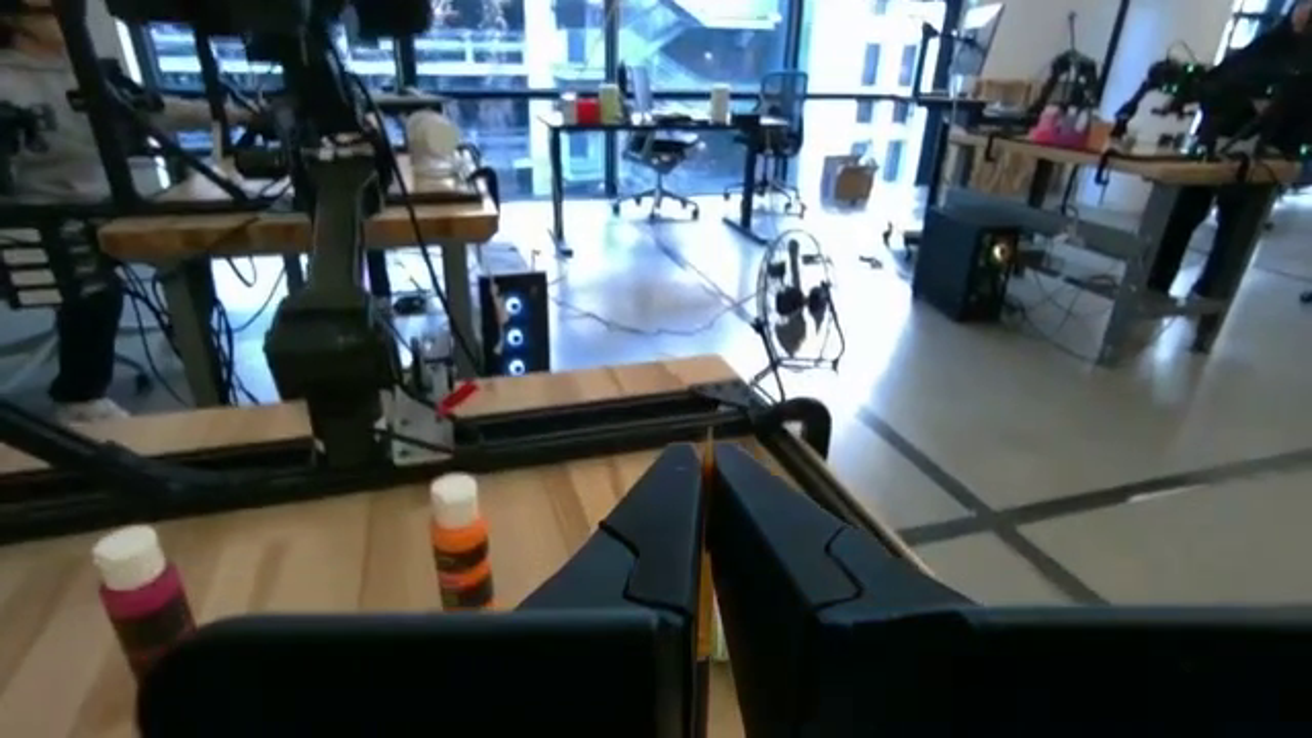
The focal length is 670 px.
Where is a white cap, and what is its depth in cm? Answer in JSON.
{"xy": [126, 554], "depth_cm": 33.9}
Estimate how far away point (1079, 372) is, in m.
2.756
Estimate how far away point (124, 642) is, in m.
0.353
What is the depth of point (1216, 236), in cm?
287.3
